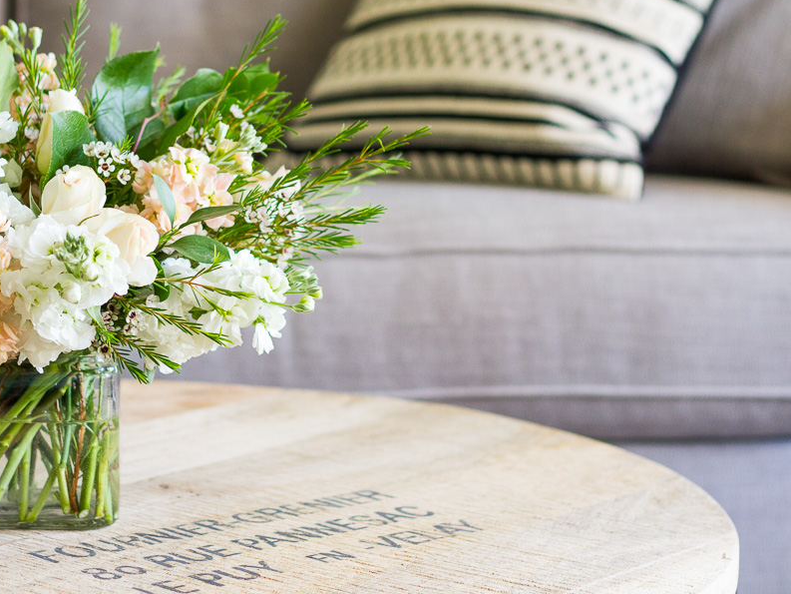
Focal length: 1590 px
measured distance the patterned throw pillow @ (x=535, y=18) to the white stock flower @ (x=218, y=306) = 0.993 m.
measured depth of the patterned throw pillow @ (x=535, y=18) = 1.791 m.
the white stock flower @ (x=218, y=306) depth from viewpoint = 0.891 m.
